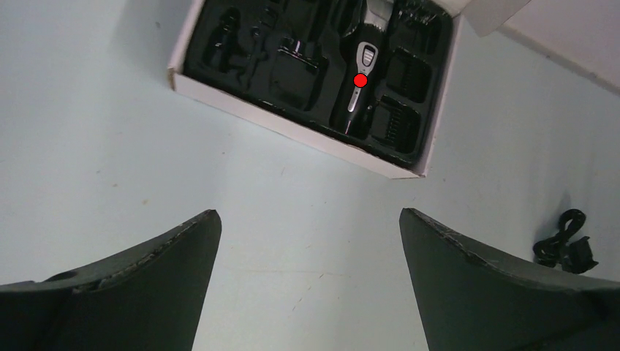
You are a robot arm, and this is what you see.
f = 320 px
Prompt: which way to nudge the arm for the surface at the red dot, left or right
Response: right

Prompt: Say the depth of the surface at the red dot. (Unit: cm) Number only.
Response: 33.0

